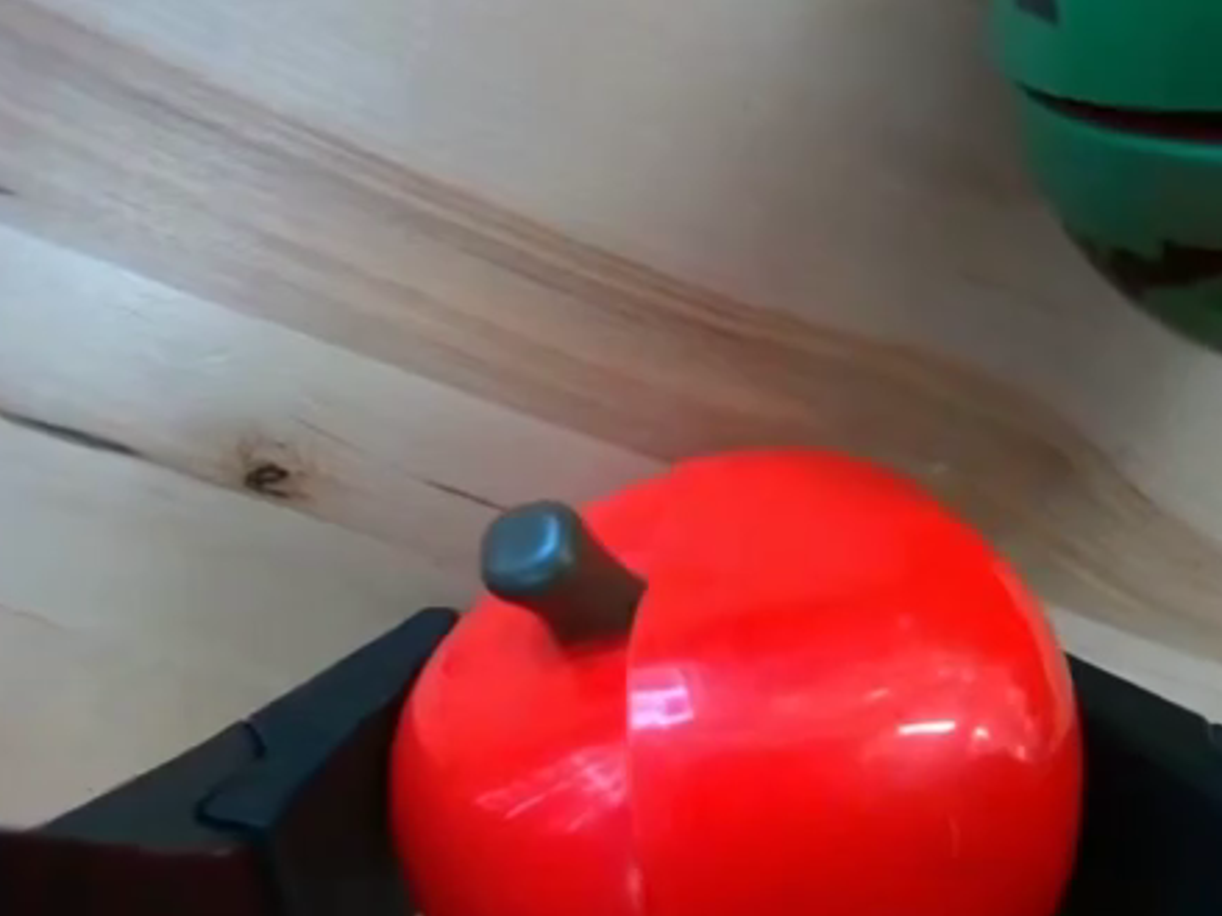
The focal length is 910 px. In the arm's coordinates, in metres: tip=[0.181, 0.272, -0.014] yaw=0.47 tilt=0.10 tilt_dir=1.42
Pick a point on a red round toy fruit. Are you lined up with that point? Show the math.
Red round toy fruit: pixel (741, 728)
Where the gripper would land: (716, 655)
Gap right in the image ≈ -0.005 m (as if seen from straight overhead; perspective puts the point's pixel right of the landing spot)
Gap up in the image ≈ 0.015 m (as if seen from straight overhead; perspective puts the point's pixel below the landing spot)
Image right, in the arm's axes = (cos(yaw), sin(yaw)) = (cos(0.47), sin(0.47)) = (0.892, 0.453)
Image up, in the arm's axes = (-sin(yaw), cos(yaw)) = (-0.453, 0.892)
Move = gap right * image right + gap up * image up = -0.005 * (0.892, 0.453) + 0.015 * (-0.453, 0.892) = (-0.011, 0.011) m
Goal = tip + move = (0.181, 0.272) + (-0.011, 0.011) = (0.170, 0.283) m
Distance to move = sqrt((-0.011)^2 + 0.011^2) = 0.016 m
Lined up (within 0.02 m)? 0.016 < 0.02, so yes
